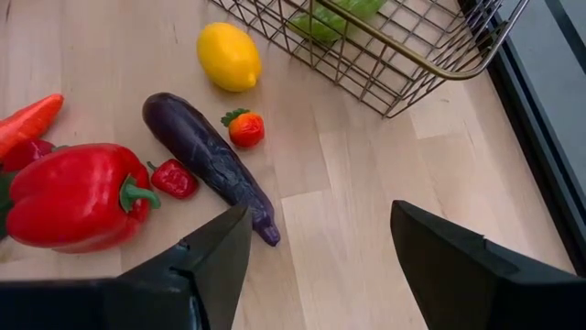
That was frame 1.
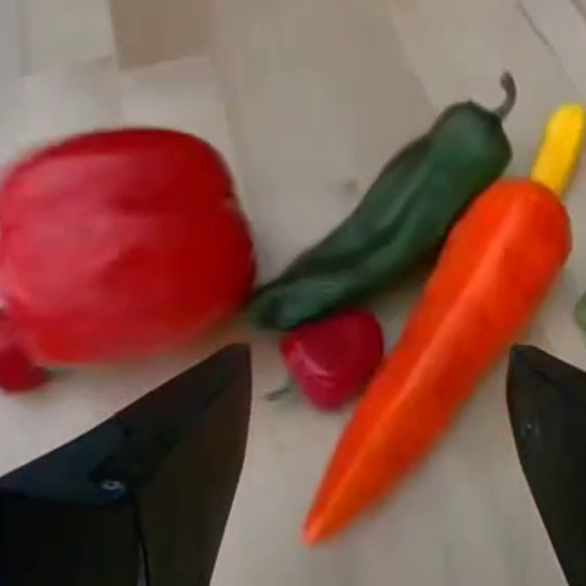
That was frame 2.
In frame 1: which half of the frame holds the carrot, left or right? Left.
